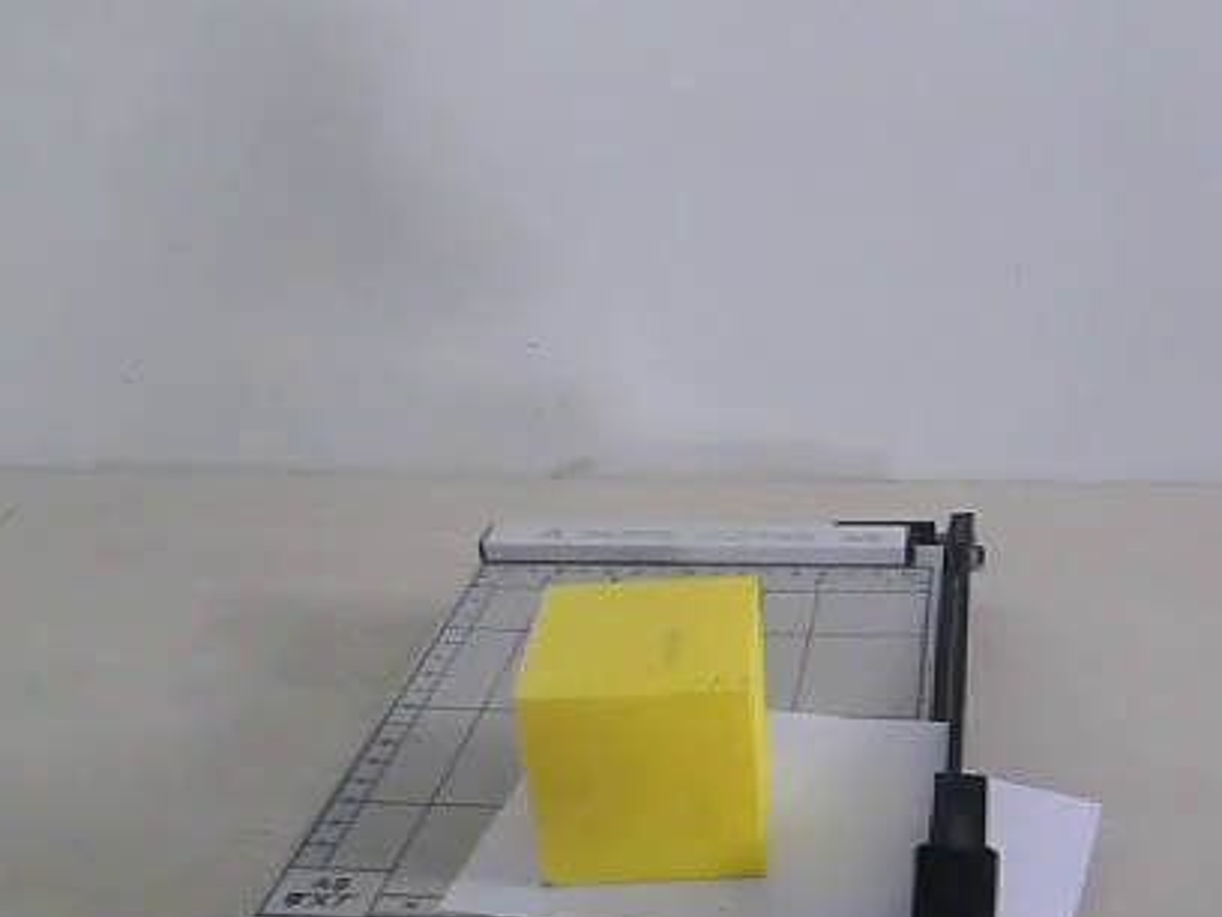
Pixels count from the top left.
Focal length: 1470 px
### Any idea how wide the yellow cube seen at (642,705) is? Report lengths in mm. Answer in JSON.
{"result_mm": 61}

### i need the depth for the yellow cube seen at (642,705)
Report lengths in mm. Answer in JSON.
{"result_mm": 365}

